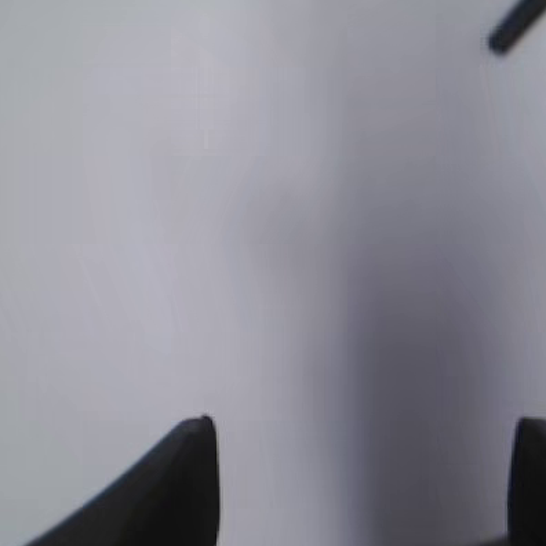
<question>Should you shift left or right to be lined up with the black pen @ (x=510, y=26)?
1: left 2: right</question>
<answer>2</answer>
<question>What distance along the pointing axis separates the jaws from the black pen @ (x=510, y=26)?
1: 5 inches 2: 8 inches 3: 25 inches 4: 14 inches</question>
<answer>1</answer>
<question>you need to point at the black pen @ (x=510, y=26) - up or down in your camera picture?
1: down 2: up</question>
<answer>2</answer>
